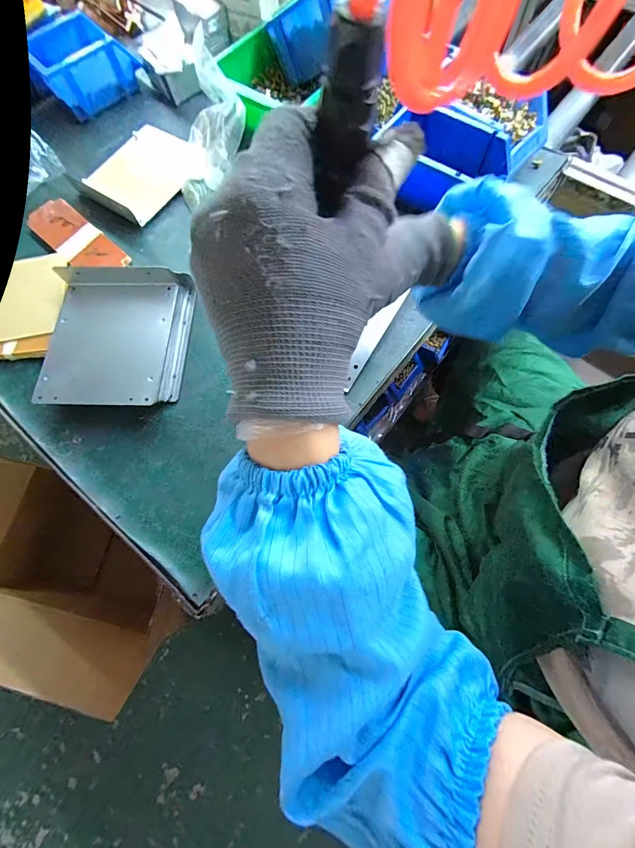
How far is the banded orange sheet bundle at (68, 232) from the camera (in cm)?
48.4
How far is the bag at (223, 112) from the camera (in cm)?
48.0
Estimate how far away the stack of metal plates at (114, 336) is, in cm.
41.0
